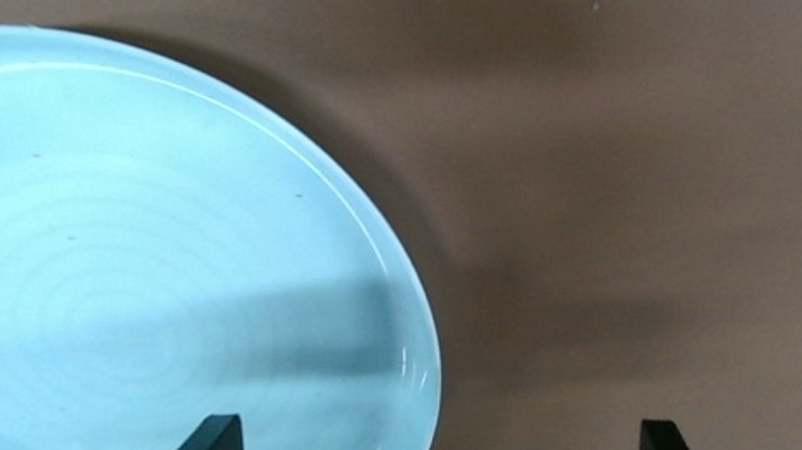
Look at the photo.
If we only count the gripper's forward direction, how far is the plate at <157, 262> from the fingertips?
The plate at <157, 262> is 2.5 cm ahead.
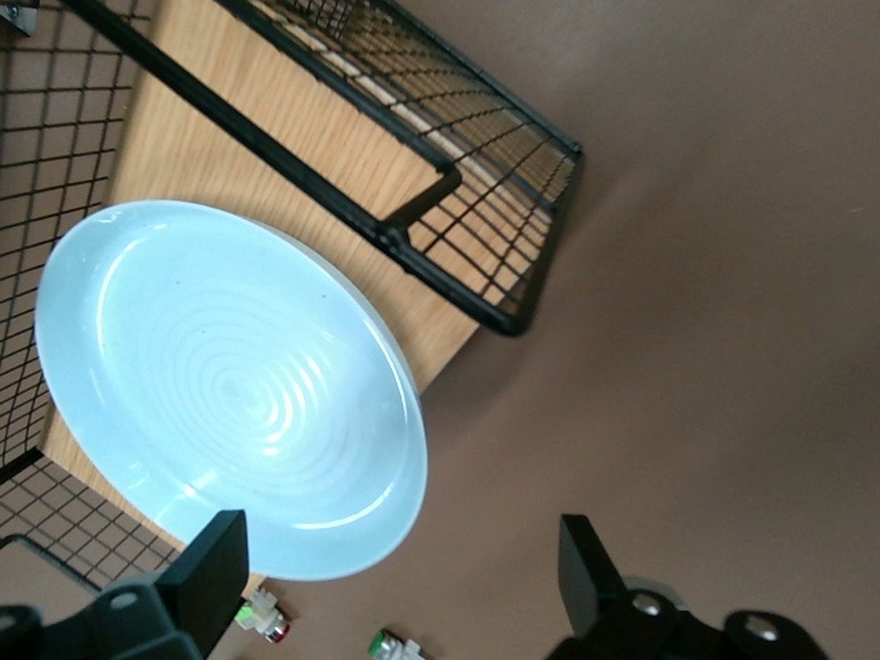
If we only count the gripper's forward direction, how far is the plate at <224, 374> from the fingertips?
The plate at <224, 374> is 7.3 cm ahead.
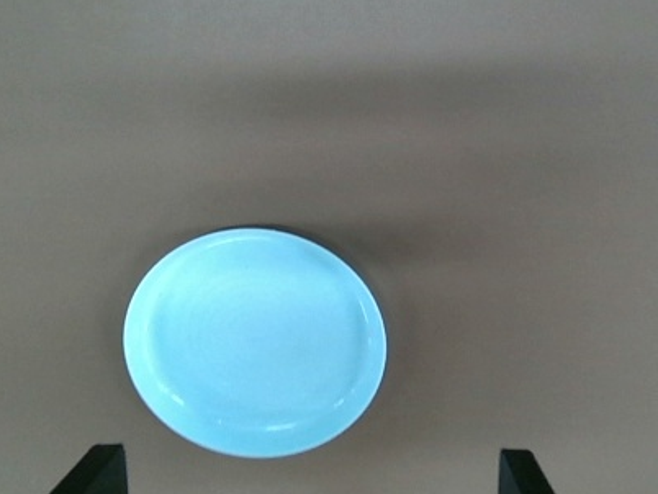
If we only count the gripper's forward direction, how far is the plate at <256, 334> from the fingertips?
The plate at <256, 334> is 29.6 cm ahead.
